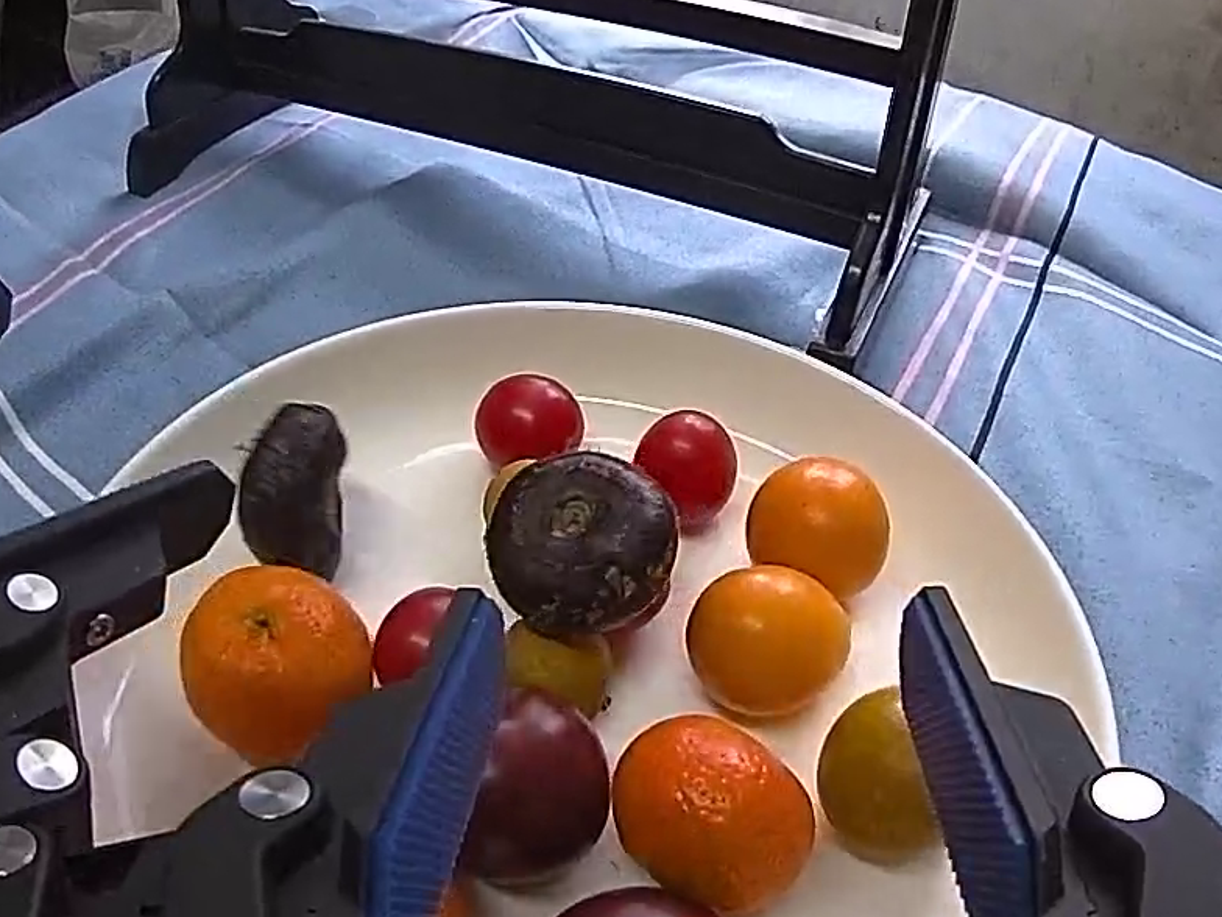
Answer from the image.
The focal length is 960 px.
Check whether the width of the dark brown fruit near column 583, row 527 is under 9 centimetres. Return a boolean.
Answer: true
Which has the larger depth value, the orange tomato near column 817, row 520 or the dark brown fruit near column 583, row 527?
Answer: orange tomato
